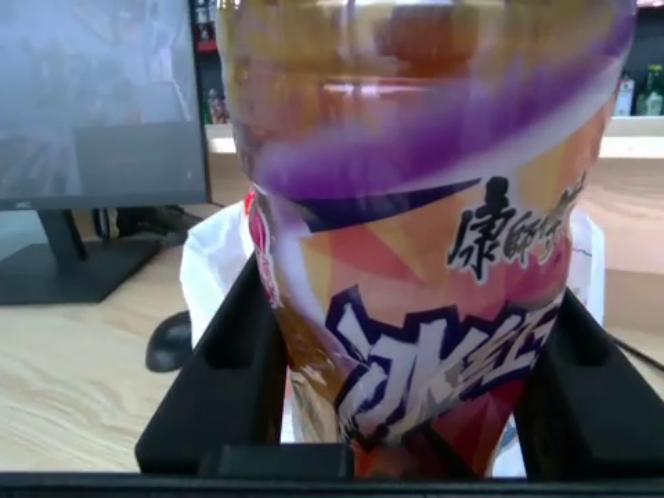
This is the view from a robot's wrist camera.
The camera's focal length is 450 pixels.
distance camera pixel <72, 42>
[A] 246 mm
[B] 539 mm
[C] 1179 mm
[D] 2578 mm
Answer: B
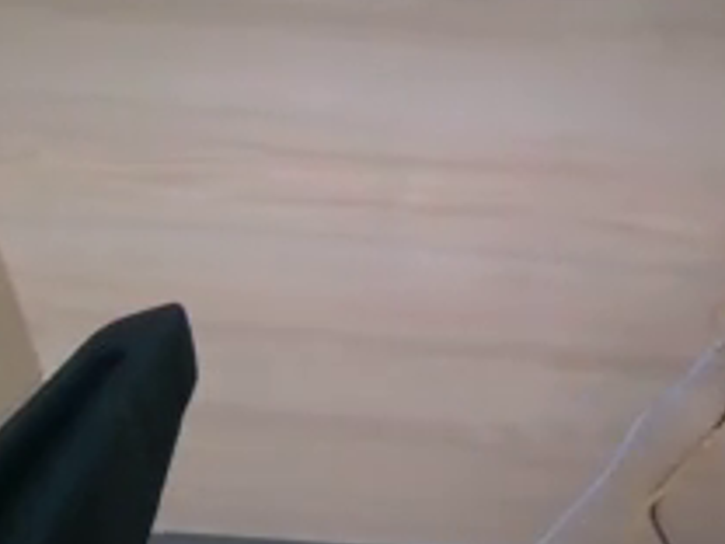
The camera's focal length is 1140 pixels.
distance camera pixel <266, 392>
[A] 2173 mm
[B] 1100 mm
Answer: B
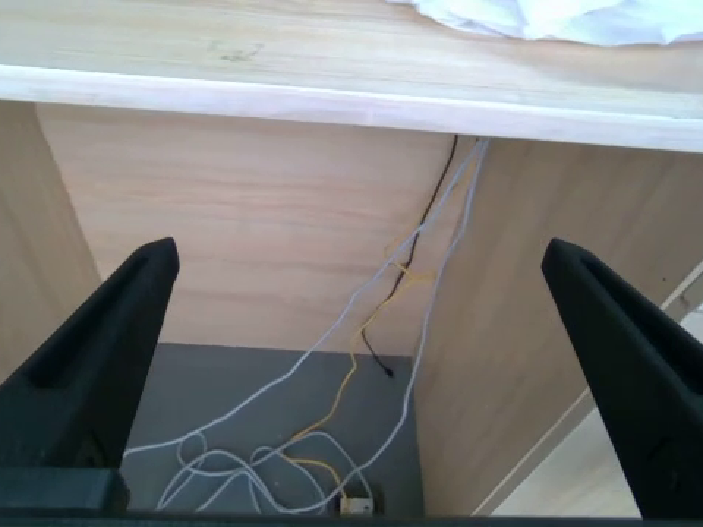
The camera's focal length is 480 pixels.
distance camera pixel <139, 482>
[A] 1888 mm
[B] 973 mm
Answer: B
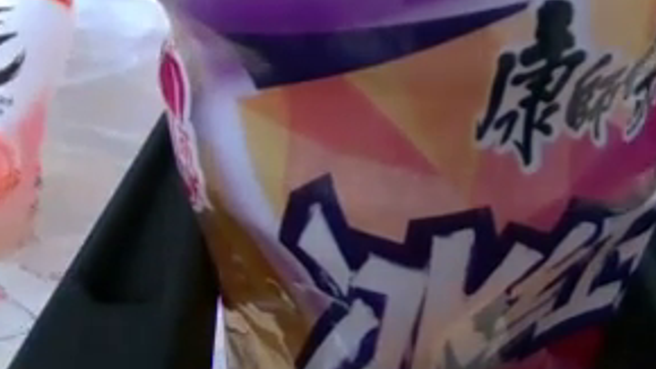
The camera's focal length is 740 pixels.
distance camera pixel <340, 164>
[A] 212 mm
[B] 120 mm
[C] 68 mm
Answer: C
